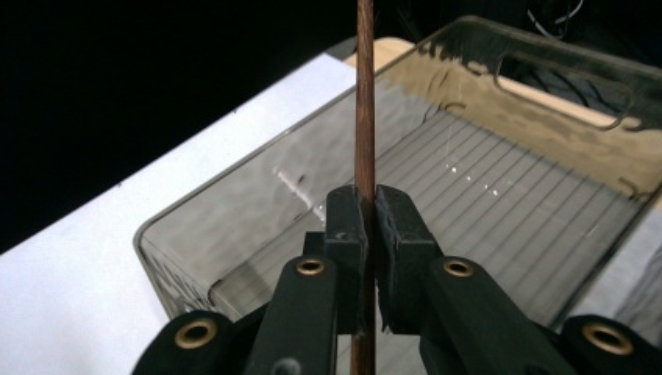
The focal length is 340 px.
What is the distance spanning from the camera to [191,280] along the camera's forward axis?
20.4 cm

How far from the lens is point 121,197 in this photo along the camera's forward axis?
28.8 centimetres

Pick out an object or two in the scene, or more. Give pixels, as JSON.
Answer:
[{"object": "thin brown chopstick", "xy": [364, 100]}]

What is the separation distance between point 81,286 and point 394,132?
0.840ft

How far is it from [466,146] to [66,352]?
30.8cm

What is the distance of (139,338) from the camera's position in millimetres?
210

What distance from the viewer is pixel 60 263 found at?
25.4 centimetres

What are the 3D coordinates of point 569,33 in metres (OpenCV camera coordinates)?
(0.883, -0.571, 1.247)

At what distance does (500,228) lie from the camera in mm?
217

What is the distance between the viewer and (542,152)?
24.8 centimetres

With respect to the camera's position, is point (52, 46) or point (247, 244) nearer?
point (247, 244)

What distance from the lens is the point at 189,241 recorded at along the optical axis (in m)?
0.19

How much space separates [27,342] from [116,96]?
0.37 m

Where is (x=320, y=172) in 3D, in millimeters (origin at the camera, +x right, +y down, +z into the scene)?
(-7, -10, 236)

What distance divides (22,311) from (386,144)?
0.939 ft

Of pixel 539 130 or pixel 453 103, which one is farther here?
pixel 453 103

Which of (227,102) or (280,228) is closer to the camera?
(280,228)

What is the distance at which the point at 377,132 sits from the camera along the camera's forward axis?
25.5cm
